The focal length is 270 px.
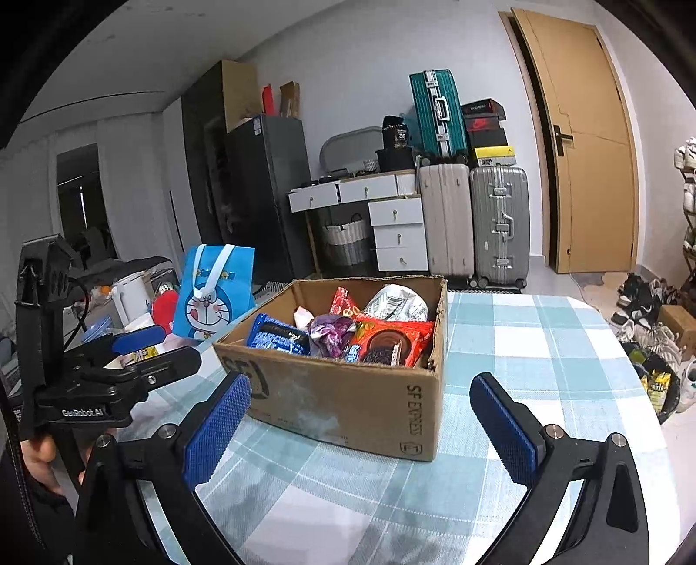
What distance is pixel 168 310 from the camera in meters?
0.711

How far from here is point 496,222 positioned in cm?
138.7

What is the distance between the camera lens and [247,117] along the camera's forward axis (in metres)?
1.991

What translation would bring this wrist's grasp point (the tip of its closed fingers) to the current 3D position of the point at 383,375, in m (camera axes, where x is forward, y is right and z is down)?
(0.027, 0.013, 0.009)

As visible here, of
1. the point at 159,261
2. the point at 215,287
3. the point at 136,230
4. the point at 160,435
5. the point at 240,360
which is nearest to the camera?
the point at 160,435

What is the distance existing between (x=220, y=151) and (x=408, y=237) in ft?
6.674

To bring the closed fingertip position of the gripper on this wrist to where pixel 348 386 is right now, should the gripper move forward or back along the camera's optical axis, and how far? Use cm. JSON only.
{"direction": "forward", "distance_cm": 4.2}

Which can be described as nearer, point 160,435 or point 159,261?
point 160,435

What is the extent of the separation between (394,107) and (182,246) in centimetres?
292.3

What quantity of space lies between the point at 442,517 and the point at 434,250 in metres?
1.664

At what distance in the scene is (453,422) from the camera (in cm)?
22.2

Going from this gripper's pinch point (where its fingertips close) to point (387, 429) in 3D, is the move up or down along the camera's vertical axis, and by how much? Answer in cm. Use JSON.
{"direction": "down", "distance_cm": 5.7}

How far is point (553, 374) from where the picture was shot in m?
0.239

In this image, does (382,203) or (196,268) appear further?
(382,203)

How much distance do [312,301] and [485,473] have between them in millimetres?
284

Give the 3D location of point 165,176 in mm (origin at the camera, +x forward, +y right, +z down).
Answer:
(2542, -2575, -1641)

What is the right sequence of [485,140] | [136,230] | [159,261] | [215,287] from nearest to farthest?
[215,287] → [485,140] → [159,261] → [136,230]

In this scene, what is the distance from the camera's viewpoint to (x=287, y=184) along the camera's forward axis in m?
2.019

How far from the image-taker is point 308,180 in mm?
2265

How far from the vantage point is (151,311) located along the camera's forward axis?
683 mm

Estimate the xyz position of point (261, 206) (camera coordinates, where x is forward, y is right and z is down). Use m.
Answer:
(2.041, -0.831, -0.792)

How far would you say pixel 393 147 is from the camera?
152.1cm

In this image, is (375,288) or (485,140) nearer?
(375,288)

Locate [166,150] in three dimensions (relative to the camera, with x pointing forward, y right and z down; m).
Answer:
(2.359, -2.507, -1.946)

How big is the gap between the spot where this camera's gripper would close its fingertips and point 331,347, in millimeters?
99

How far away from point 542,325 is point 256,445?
40.4 centimetres

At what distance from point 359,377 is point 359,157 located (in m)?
2.186
